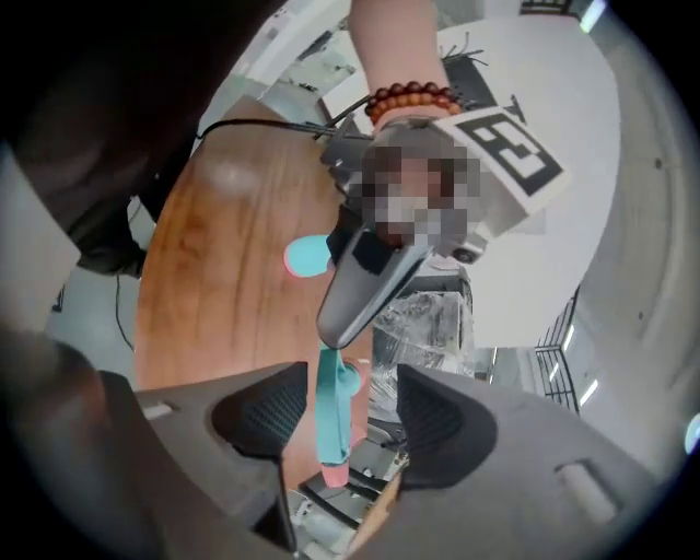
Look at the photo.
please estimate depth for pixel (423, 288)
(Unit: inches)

49.8 inches

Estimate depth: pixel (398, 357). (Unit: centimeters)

63.0 centimeters

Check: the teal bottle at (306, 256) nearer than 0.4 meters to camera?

yes

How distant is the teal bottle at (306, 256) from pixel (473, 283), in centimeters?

185.7 centimeters

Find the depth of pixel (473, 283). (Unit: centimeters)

153.9 centimeters

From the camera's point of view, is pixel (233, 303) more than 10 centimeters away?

yes

